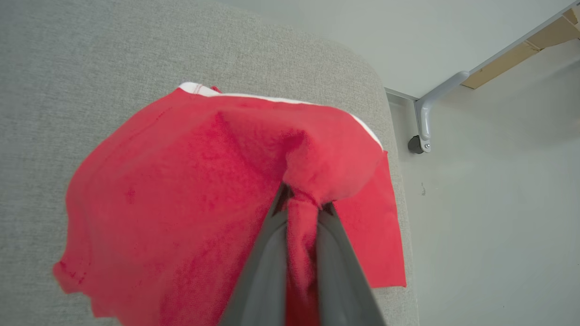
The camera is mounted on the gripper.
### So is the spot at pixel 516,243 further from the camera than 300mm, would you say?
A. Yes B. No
A.

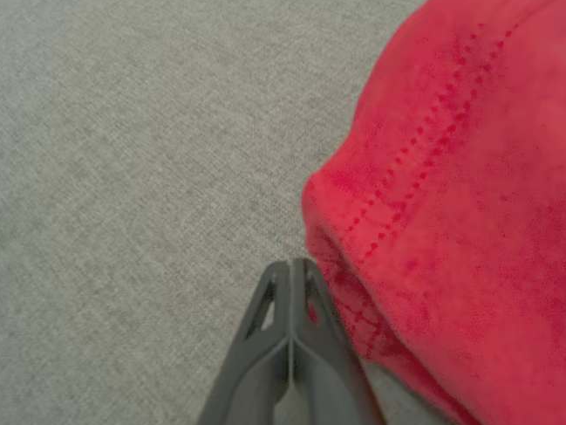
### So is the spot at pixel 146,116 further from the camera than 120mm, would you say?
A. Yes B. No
A.

